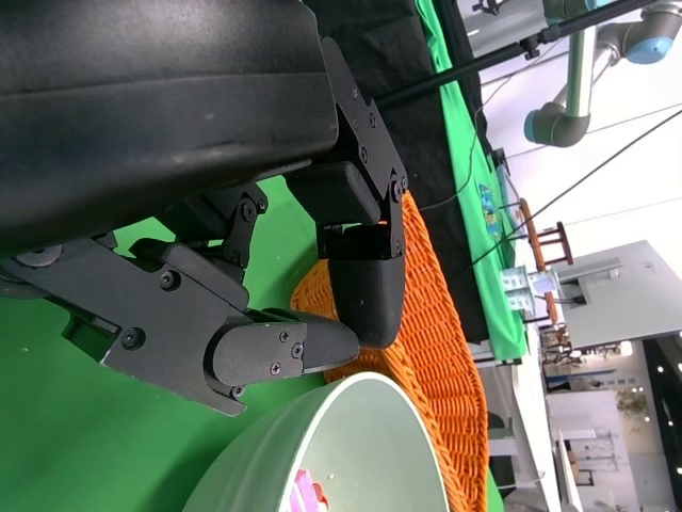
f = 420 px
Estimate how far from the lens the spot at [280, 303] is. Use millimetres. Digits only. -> 329
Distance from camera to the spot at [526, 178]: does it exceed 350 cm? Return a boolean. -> False
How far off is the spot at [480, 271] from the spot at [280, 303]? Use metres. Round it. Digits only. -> 0.70
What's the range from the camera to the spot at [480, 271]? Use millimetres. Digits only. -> 940
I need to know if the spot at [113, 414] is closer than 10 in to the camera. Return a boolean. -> True
